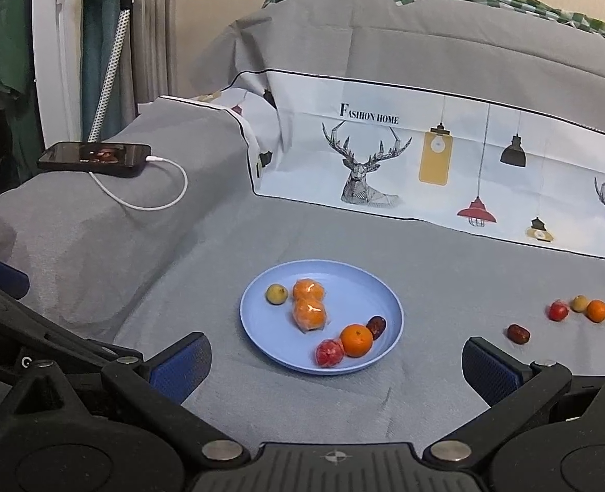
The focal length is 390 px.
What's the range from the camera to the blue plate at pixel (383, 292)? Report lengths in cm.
50 centimetres
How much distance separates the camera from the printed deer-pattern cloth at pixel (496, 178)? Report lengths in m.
0.73 metres
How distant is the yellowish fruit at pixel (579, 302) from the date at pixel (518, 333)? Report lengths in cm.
16 centimetres
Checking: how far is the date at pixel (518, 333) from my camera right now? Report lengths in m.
0.44 metres
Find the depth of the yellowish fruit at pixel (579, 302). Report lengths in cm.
49 centimetres
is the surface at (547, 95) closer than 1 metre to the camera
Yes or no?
yes
